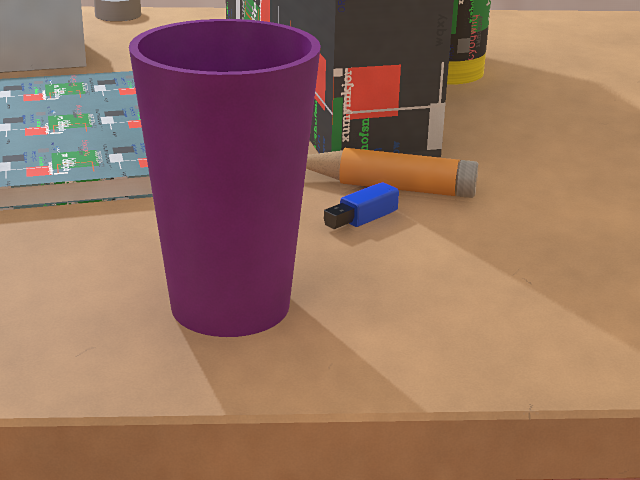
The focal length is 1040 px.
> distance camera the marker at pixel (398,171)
Close to 49.9 centimetres.
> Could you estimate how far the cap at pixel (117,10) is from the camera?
About 76.1 centimetres.
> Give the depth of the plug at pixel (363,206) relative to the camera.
The depth is 46.9 centimetres.
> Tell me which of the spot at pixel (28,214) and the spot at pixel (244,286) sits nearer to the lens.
That would be the spot at pixel (244,286).
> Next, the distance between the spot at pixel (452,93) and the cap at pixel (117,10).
My estimate is 27.1 centimetres.
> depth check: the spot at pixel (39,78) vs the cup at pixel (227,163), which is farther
My answer is the spot at pixel (39,78).
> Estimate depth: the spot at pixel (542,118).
Maybe 60.4 centimetres.
